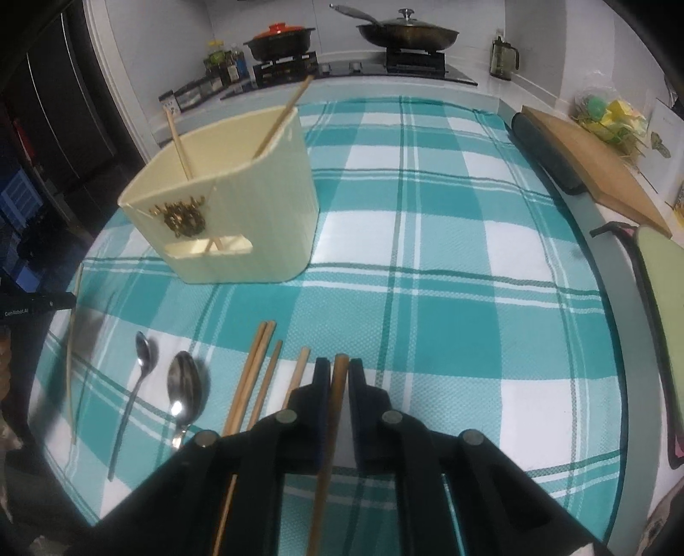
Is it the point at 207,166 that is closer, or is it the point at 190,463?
the point at 190,463

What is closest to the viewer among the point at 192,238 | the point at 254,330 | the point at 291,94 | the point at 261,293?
the point at 192,238

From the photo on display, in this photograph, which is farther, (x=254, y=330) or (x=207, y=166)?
(x=207, y=166)

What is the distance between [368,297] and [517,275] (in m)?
0.153

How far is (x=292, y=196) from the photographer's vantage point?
0.642 ft

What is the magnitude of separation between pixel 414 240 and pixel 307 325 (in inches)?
5.36

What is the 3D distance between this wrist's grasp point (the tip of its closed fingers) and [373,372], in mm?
70

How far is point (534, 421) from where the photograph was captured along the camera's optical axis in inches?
5.70

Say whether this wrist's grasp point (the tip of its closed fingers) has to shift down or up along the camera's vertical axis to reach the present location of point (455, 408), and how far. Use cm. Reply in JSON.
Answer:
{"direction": "down", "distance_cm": 4.6}

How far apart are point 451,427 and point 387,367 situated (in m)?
0.068

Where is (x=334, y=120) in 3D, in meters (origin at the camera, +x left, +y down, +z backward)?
(0.006, -0.360, -0.453)

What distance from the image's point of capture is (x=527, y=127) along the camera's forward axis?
30.4 centimetres

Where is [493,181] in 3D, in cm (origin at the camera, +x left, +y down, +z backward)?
(-21.9, -15.9, -29.5)

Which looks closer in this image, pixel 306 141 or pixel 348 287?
pixel 348 287

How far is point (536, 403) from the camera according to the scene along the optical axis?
15.2 cm

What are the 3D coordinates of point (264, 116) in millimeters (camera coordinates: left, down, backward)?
(72, -178, -209)

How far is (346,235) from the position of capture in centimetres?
26.8

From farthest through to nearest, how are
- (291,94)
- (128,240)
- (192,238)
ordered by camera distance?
1. (291,94)
2. (128,240)
3. (192,238)

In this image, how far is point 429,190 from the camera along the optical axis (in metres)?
0.294

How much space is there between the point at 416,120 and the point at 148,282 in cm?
54.2

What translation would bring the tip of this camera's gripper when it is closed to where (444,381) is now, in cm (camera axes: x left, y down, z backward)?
(-7.9, 2.8, -4.9)

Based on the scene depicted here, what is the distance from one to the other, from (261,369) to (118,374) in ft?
0.623

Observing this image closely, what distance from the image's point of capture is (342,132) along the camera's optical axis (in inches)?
16.27

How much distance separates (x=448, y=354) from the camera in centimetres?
18.9

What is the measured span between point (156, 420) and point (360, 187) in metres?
0.345

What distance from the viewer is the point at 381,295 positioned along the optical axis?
0.225 meters

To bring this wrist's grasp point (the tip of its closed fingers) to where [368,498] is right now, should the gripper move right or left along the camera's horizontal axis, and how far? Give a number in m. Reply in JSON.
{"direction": "right", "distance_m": 0.020}
